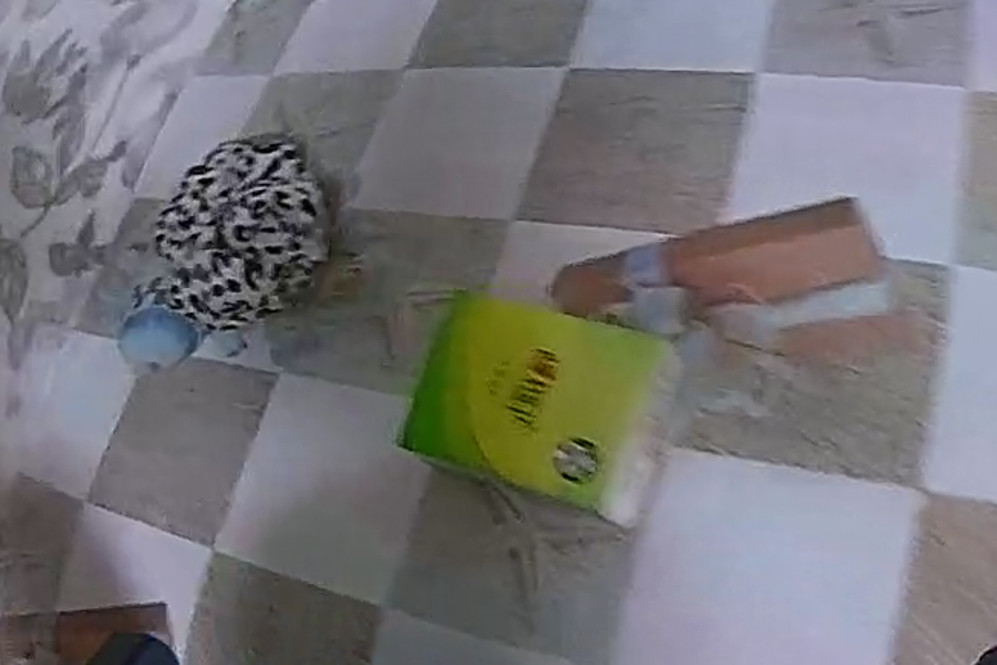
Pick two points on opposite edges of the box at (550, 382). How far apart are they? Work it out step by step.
Physical size ≈ 4.6 cm
Edges: (515, 485), (573, 317)
Apparent size = √((573 − 515)² + (485 − 317)²) = 178 px
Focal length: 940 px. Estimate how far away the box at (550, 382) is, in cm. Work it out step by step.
Depth = focal length × physical size / apparent size = 940 × 4.6 / 178 = 24.3 cm
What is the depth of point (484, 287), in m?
0.29
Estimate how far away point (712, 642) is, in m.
0.22
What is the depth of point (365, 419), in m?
0.28
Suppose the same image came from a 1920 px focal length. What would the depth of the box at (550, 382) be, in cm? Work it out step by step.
Depth = focal length × physical size / apparent size = 1920 × 4.6 / 178 = 49.6 cm
